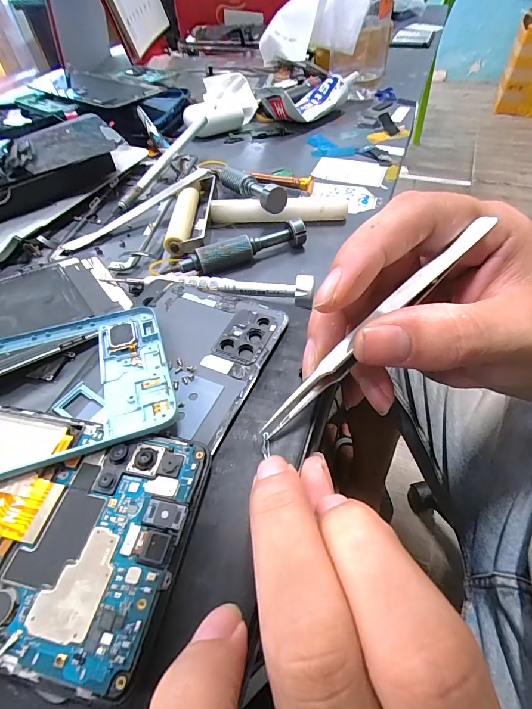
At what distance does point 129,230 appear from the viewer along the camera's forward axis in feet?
0.839

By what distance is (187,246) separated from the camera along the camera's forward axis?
0.753ft

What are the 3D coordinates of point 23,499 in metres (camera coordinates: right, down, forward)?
(-0.080, 0.048, 0.114)

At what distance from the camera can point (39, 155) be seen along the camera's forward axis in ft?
0.889

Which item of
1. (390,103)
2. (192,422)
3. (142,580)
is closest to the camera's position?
(142,580)

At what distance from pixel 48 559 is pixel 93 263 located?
0.176 meters

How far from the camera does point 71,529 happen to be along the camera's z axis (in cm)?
11.0

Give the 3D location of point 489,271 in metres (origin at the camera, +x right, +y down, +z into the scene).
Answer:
(0.091, -0.034, 0.141)

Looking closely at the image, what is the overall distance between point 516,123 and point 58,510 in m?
2.829

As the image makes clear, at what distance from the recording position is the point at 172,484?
11.7 centimetres

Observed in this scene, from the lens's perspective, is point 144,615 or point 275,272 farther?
point 275,272

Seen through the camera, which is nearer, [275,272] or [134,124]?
[275,272]

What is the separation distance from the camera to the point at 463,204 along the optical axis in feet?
0.436

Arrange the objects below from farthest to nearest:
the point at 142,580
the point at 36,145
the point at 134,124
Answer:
the point at 134,124 → the point at 36,145 → the point at 142,580

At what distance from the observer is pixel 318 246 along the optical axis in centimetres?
23.7

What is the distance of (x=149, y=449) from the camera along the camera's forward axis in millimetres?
124

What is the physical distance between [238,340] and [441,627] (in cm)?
12.3

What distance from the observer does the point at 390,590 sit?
2.87 inches

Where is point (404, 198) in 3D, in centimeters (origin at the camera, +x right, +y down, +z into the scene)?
(5.1, -5.7, 12.7)

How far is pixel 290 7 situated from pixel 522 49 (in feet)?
7.747

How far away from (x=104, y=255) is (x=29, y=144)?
0.397 ft

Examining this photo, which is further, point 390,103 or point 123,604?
point 390,103

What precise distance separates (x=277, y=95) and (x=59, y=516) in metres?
0.386
